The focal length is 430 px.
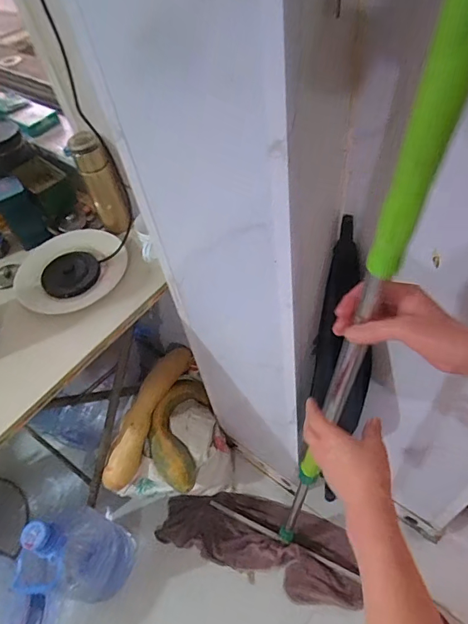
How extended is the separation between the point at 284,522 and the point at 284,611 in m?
0.218

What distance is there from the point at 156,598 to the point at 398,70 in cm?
137.5

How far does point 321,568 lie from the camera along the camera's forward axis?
117.8 centimetres

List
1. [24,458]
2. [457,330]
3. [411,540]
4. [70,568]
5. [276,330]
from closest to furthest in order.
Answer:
[457,330]
[276,330]
[70,568]
[411,540]
[24,458]

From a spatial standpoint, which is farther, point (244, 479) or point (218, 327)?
point (244, 479)

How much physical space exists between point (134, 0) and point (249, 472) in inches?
52.88

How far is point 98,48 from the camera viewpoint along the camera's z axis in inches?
20.03

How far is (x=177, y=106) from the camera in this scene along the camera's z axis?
52.8 cm

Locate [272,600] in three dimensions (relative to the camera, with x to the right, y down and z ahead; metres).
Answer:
(0.108, 0.801, 1.203)

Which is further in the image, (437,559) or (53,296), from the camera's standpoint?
(437,559)

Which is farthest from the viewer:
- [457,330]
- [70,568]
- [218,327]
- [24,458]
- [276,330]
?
[24,458]

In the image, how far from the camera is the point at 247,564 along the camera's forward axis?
1229 mm

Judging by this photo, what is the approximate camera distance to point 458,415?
761 mm

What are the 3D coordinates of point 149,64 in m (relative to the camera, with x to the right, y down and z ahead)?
(-0.098, -0.286, 0.500)

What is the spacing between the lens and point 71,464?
1.386 metres

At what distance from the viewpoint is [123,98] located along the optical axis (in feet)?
1.811

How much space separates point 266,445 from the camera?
1278 millimetres

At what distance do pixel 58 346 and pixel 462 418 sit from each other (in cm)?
82.2

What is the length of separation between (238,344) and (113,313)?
12.91 inches

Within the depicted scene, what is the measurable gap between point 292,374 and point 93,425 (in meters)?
0.837

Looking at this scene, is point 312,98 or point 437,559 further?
point 437,559

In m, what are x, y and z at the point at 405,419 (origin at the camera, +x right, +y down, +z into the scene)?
(0.357, 0.224, 0.901)

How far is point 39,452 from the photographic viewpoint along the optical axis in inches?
58.73
